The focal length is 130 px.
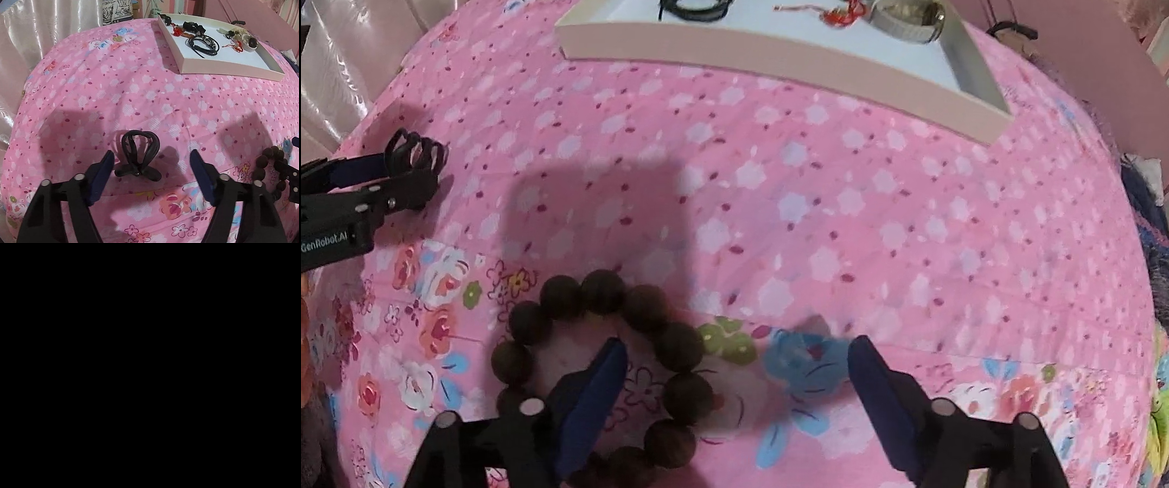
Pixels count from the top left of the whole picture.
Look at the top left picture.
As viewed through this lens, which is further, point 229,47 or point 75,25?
point 75,25

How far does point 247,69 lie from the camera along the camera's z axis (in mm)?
180

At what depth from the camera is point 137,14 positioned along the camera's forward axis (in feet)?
2.234

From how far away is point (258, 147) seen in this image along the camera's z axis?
0.137m

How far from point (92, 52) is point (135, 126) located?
18.3 cm

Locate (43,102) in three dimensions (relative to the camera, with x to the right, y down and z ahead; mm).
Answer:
(-192, -35, 171)

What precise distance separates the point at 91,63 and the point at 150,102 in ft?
0.445

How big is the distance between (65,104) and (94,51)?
13.5 cm

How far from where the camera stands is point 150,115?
0.164 metres

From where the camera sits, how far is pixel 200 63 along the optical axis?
0.173m

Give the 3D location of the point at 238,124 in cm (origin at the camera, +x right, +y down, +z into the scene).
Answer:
(13.1, 0.4, 15.6)

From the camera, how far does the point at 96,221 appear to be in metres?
0.104

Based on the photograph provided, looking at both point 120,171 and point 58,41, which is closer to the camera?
point 120,171

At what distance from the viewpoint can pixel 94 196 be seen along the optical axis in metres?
0.066

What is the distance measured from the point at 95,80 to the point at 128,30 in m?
0.180

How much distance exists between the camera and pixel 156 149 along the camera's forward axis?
12.0 centimetres

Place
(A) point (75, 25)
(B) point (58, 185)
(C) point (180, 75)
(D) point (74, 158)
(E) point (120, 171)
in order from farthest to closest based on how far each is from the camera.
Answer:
(A) point (75, 25) → (C) point (180, 75) → (D) point (74, 158) → (E) point (120, 171) → (B) point (58, 185)
